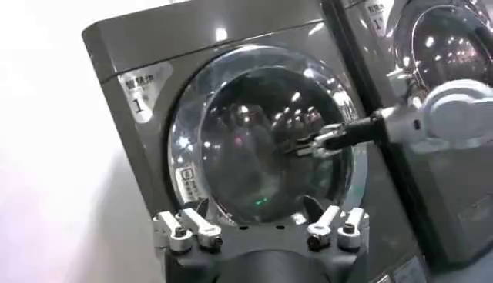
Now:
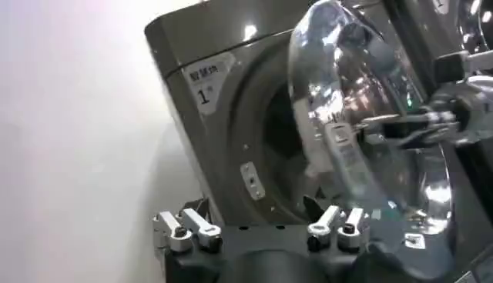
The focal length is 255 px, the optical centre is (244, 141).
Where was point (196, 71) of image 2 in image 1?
[132, 80]
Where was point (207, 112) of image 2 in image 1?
[141, 121]
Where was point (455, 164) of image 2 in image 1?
[384, 177]
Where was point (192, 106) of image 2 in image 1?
[126, 114]
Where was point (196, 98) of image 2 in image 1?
[131, 107]
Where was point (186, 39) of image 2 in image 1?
[124, 47]
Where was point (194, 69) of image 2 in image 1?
[130, 77]
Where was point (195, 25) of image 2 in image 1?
[134, 33]
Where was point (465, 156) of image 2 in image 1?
[394, 170]
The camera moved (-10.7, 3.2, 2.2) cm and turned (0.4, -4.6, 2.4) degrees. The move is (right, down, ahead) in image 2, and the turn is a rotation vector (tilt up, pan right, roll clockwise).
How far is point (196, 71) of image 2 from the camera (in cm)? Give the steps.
In image 1: (132, 80)
Lens distortion: small
Without the rotation = (132, 80) rotated by (-0.4, 4.6, -2.4) degrees = (153, 88)
Disparity in x = 153 − 196 = -43 px
Pixels from centre = 153 − 244 = -91 px
Depth = (focal length × move right − pixels from centre × move ahead) / disparity = (255 × (-10.7) − (-91) × 2.2) / (-43) = (-2728.5 − (-200.2)) / (-43) = -2528.3 / (-43) = 58.8 cm
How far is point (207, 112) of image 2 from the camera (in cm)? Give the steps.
In image 1: (141, 121)
Lens distortion: small
Without the rotation = (141, 121) rotated by (-0.4, 4.6, -2.4) degrees = (163, 127)
Disparity in x = 163 − 207 = -44 px
Pixels from centre = 163 − 244 = -81 px
Depth = (focal length × move right − pixels from centre × move ahead) / disparity = (255 × (-10.7) − (-81) × 2.2) / (-44) = (-2728.5 − (-178.2)) / (-44) = -2550.3 / (-44) = 58.0 cm
